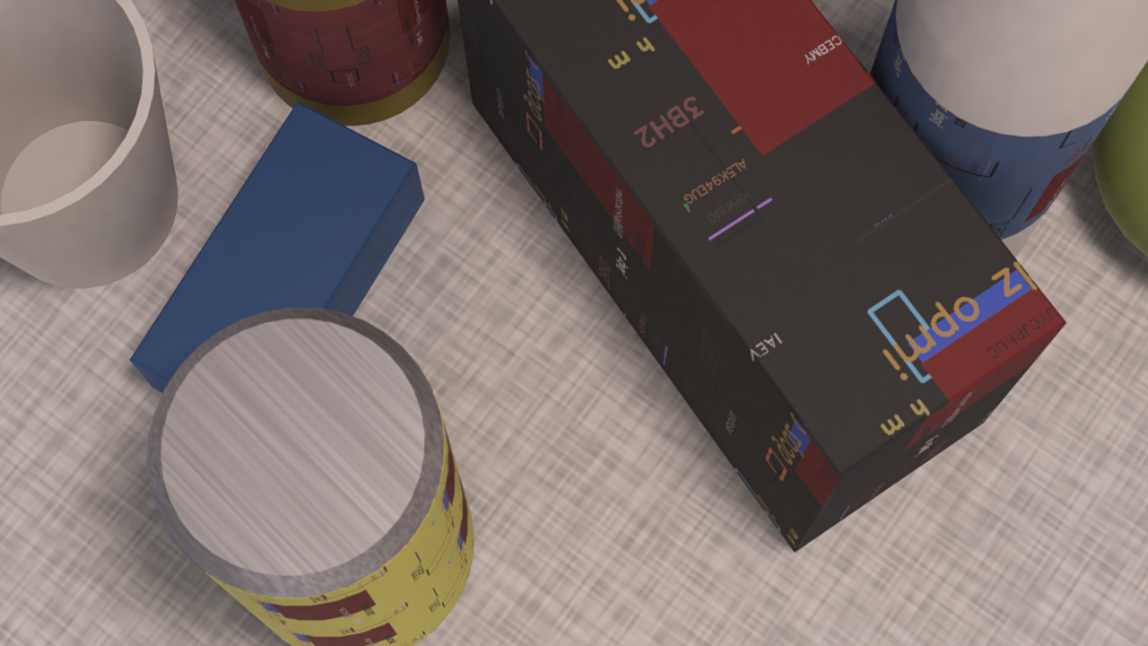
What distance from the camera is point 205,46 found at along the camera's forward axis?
1.867ft

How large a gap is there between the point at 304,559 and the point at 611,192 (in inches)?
5.03

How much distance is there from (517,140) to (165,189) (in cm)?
10.1

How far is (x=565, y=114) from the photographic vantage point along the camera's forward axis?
462 millimetres

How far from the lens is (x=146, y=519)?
20.66 inches

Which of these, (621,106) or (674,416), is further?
(674,416)

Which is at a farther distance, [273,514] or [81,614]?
[81,614]

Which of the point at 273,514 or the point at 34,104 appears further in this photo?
the point at 34,104

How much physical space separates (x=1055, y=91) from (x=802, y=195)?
0.219ft

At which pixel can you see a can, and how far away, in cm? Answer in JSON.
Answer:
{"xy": [314, 479], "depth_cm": 40.3}

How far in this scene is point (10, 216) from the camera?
0.46m

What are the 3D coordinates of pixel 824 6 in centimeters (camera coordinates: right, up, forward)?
(7.8, 9.8, 57.2)

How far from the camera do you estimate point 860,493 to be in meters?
0.49

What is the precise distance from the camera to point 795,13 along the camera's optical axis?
18.21 inches

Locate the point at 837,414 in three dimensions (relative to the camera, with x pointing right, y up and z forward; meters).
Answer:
(0.061, -0.021, 0.432)

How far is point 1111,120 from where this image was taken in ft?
1.68

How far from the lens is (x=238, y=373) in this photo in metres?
0.41

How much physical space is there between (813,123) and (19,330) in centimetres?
24.4
